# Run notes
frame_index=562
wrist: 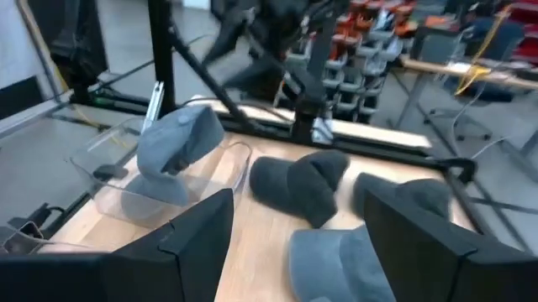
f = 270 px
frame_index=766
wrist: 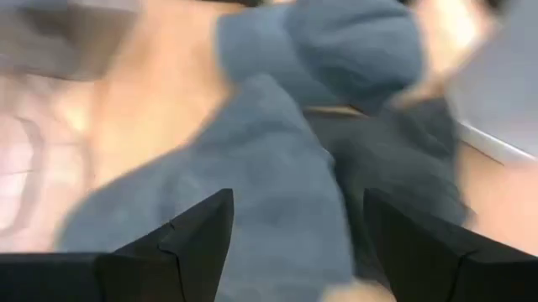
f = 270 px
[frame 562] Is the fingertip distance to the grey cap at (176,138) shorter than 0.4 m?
Yes
